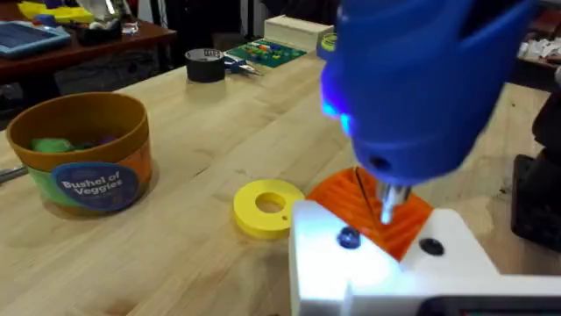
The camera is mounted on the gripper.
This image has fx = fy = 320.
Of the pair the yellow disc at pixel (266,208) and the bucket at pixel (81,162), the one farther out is the yellow disc.
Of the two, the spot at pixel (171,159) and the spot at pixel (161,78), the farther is the spot at pixel (161,78).
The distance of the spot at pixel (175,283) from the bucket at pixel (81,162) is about 15.2 cm.
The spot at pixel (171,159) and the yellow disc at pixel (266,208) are 17.6 cm apart.
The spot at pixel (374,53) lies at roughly 8.5 cm from the camera.
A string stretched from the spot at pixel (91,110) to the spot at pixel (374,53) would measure 43.6 cm.
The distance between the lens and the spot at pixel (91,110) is 42.4 cm.
